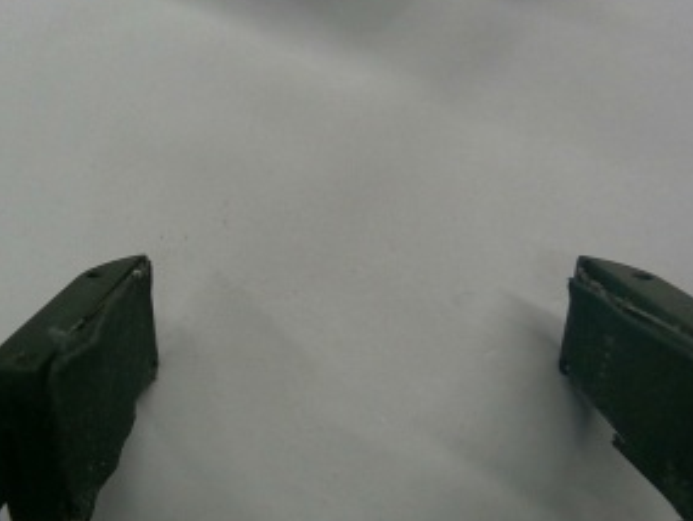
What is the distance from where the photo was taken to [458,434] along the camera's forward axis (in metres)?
0.127

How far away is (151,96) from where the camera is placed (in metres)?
0.157

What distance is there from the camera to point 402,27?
0.175 meters

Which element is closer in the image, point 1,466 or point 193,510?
point 1,466

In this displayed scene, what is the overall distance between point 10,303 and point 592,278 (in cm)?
13.3

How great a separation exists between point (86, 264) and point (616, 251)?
14.3 centimetres

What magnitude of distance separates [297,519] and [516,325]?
0.072 m

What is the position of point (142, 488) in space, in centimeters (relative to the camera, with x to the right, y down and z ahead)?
(-4.6, 5.1, 11.6)

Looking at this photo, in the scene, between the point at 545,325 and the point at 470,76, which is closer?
the point at 545,325

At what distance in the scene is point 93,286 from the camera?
0.274 feet

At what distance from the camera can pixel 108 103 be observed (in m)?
0.154

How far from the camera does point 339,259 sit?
5.57 inches

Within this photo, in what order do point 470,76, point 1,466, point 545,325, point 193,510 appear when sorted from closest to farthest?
point 1,466
point 193,510
point 545,325
point 470,76

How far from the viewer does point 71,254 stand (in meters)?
0.135

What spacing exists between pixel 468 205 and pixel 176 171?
0.083 metres

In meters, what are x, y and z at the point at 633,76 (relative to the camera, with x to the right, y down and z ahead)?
(0.092, -0.059, 0.175)

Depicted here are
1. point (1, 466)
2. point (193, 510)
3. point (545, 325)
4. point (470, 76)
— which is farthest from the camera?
point (470, 76)

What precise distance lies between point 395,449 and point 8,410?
0.085 metres

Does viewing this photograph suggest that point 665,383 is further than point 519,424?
No

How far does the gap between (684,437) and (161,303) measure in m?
0.111

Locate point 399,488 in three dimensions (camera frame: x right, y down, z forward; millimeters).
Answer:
(12, 52, 121)

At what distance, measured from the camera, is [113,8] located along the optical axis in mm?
169

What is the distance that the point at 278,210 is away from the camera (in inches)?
5.73
